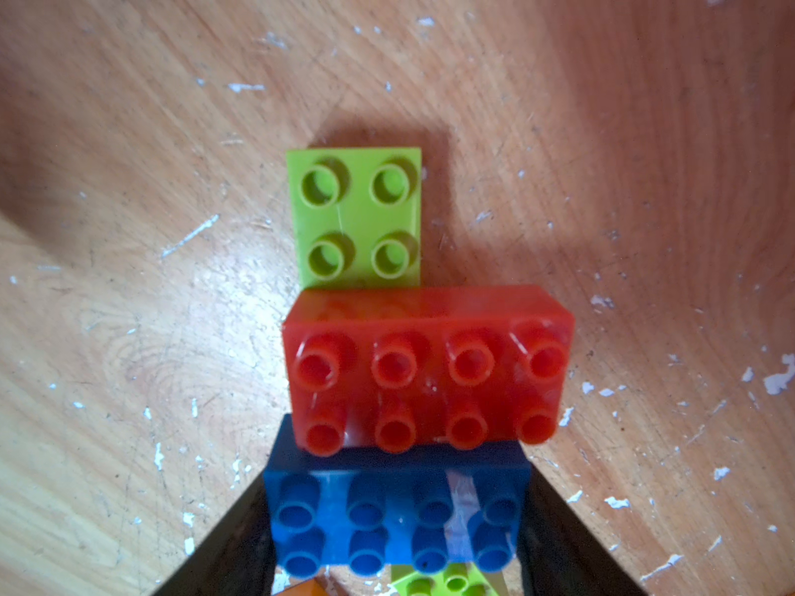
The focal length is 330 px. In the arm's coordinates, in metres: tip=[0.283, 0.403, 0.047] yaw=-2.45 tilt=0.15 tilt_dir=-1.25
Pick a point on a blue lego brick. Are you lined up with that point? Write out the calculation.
Blue lego brick: pixel (367, 507)
Going straight down, the gripper lands at: (397, 408)
Gap right in the image ≈ -0.009 m
Gap up in the image ≈ 0.008 m (as if seen from straight overhead; perspective puts the point's pixel below the landing spot)
Image right, in the arm's axes = (cos(yaw), sin(yaw)) = (cos(-2.45), sin(-2.45)) = (-0.770, -0.638)
Image up, in the arm's axes = (-sin(yaw), cos(yaw)) = (0.638, -0.770)
Move = gap right × image right + gap up × image up = -0.009 × (-0.770, -0.638) + 0.008 × (0.638, -0.770) = (0.012, 0.000) m
Goal = tip + move = (0.283, 0.403) + (0.012, 0.000) = (0.295, 0.403) m
Length of the move = √(0.012² + 0.000²) = 0.012 m
Lined up (within 0.02 m)? 0.012 < 0.02, so yes
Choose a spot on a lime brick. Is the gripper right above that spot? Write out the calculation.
Lime brick: pixel (355, 189)
Going straight down, the gripper lands at: (397, 408)
Gap right in the image ≈ -0.012 m
Gap up in the image ≈ 0.075 m
Image right, in the arm's axes = (cos(yaw), sin(yaw)) = (cos(-2.45), sin(-2.45)) = (-0.770, -0.638)
Image up, in the arm's axes = (-sin(yaw), cos(yaw)) = (0.638, -0.770)
Move = gap right × image right + gap up × image up = -0.012 × (-0.770, -0.638) + 0.075 × (0.638, -0.770) = (0.057, -0.050) m
Goal = tip + move = (0.283, 0.403) + (0.057, -0.050) = (0.340, 0.353) m
Length of the move = √(0.057² + (-0.050)²) = 0.076 m
Lined up (within 0.02 m)? 0.076 ≥ 0.02, so no
